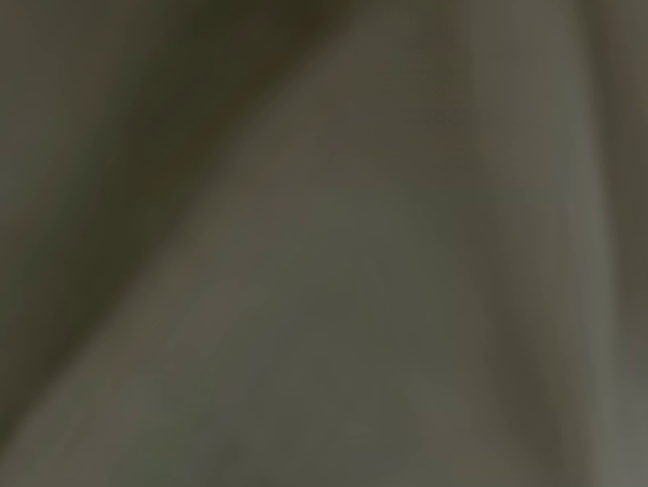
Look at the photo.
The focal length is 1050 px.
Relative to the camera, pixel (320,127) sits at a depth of 11 cm.
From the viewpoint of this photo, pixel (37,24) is 11 cm away.
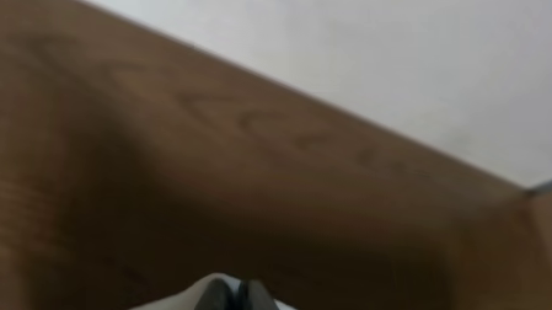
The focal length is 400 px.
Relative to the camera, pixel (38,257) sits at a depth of 36 cm.
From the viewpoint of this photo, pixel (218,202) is 50 cm away.
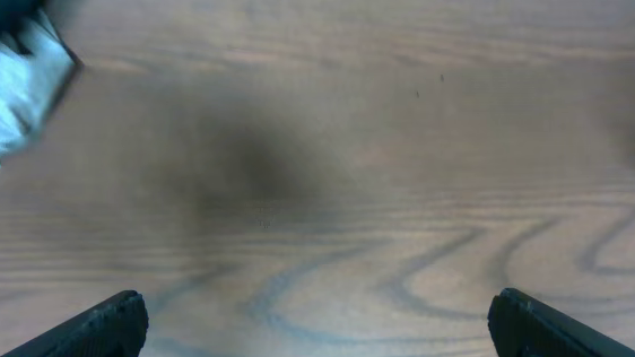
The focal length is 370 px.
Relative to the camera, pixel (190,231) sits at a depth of 29 cm.
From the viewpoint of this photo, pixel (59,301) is 26 cm away.
